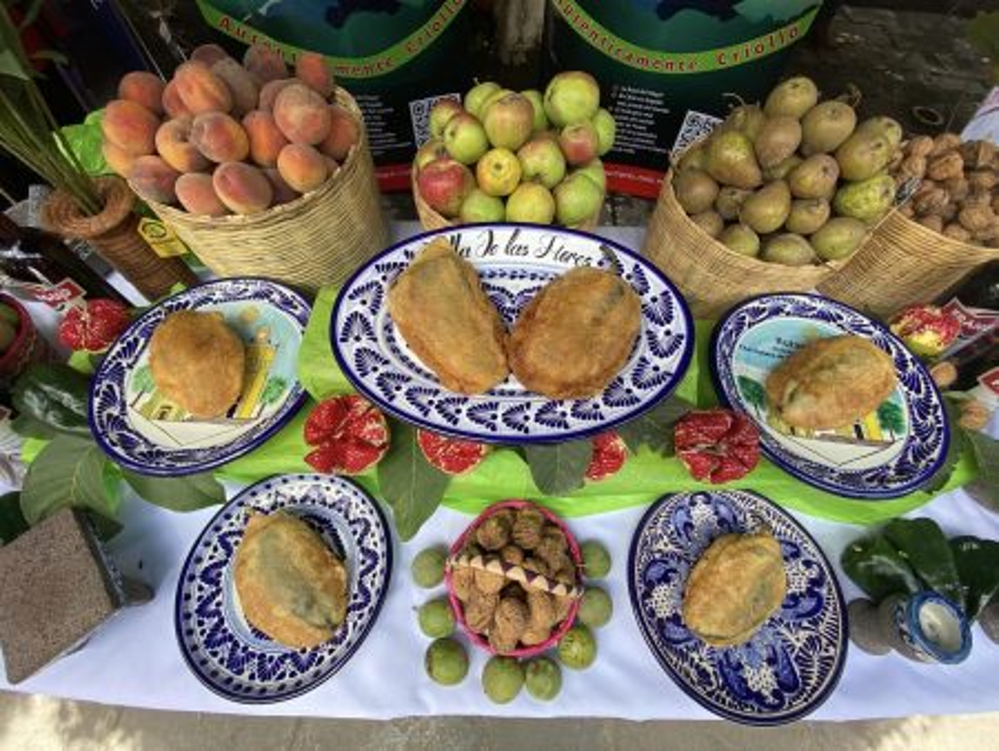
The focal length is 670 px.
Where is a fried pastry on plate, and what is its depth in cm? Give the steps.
Location: (449, 321)
Endpoints: (418, 256), (487, 389)
Size in the image = sqrt((487 - 418)**2 + (389 - 256)**2) = 150 px
True size ~ 15.9 cm
Distance = focal length * true size / size in the image = 670 * 15.9 / 150 = 71.0 cm
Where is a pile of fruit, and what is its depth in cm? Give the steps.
Location: (229, 132)
Endpoints: (105, 141), (358, 121)
Size in the image = sqrt((358 - 105)**2 + (141 - 121)**2) = 254 px
True size ~ 31.3 cm
Distance = focal length * true size / size in the image = 670 * 31.3 / 254 = 82.6 cm
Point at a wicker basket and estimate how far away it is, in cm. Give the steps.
Location: (296, 227)
Endpoints: (198, 256), (378, 203)
Size in the image = sqrt((378 - 198)**2 + (256 - 203)**2) = 188 px
True size ~ 24.4 cm
Distance = focal length * true size / size in the image = 670 * 24.4 / 188 = 87.0 cm
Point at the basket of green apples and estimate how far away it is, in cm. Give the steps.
Location: (516, 156)
Endpoints: (414, 181), (613, 132)
Size in the image = sqrt((613 - 414)**2 + (181 - 132)**2) = 205 px
True size ~ 27.1 cm
Distance = focal length * true size / size in the image = 670 * 27.1 / 205 = 88.6 cm
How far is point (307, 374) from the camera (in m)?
0.77
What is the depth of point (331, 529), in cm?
86.2
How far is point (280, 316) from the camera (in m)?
0.86
